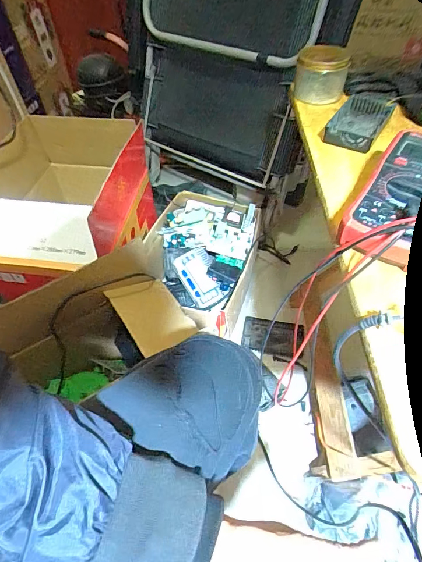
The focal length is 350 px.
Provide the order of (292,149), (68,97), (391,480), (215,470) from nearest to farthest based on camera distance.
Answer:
1. (215,470)
2. (391,480)
3. (292,149)
4. (68,97)

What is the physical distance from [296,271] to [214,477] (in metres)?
0.789

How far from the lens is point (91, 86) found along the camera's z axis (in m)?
1.266

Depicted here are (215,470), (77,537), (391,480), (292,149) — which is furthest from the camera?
(292,149)

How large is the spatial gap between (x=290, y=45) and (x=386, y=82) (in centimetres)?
55.1

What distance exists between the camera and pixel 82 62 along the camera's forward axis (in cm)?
127.5

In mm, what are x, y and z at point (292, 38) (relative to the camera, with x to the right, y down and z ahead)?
(229, -681, 970)

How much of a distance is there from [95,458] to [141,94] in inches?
44.98

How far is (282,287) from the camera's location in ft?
3.480

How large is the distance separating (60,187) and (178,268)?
1.464 feet

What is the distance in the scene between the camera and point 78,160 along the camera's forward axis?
3.090 ft

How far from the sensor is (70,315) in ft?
2.004

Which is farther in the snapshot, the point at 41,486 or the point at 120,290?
the point at 120,290

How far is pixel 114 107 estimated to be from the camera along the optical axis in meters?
1.243

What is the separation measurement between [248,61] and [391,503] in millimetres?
948

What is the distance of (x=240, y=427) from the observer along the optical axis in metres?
0.346

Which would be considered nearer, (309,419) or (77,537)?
(77,537)

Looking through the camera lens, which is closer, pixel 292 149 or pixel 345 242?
pixel 345 242

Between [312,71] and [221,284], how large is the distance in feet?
1.479

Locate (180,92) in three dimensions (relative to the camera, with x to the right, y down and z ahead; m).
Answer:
(-0.086, -0.534, 0.979)

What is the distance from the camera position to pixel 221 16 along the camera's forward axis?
2.819 feet

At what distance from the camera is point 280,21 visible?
0.896m

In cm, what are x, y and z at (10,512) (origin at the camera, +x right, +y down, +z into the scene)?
(-14.0, 16.2, 24.2)
